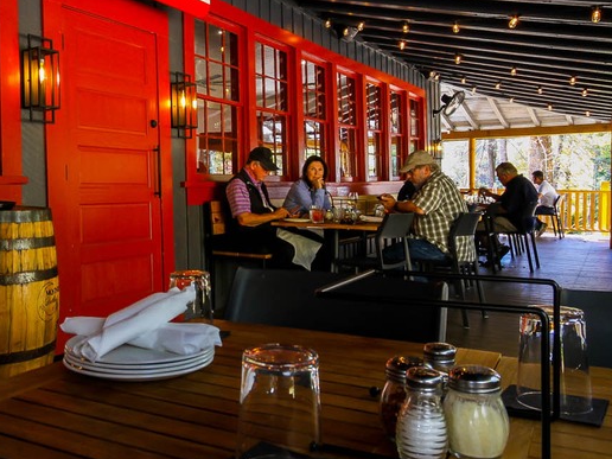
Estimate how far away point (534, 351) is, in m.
1.01
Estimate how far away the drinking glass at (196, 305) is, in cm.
145.0
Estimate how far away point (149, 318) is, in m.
1.24
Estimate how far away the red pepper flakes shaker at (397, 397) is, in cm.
88.0
